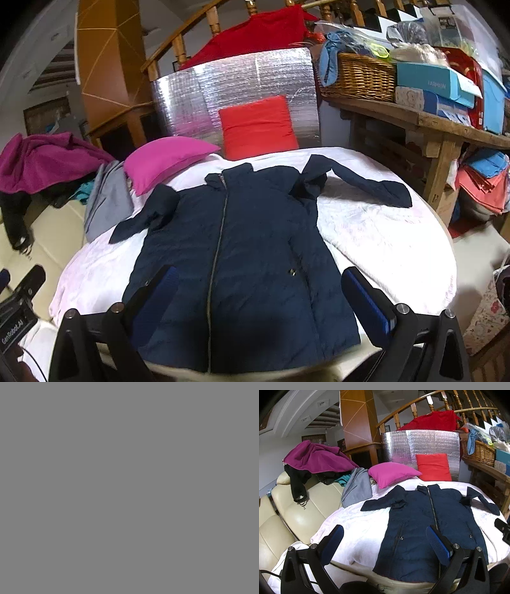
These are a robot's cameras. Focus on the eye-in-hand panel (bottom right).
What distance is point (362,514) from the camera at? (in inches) approximately 22 inches
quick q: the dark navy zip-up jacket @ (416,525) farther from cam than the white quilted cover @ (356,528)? no
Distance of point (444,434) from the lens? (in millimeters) approximately 780 millimeters
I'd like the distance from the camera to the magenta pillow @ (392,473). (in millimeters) approximately 717 millimeters
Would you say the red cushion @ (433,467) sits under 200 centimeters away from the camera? yes
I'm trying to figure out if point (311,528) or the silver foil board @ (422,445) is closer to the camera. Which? point (311,528)
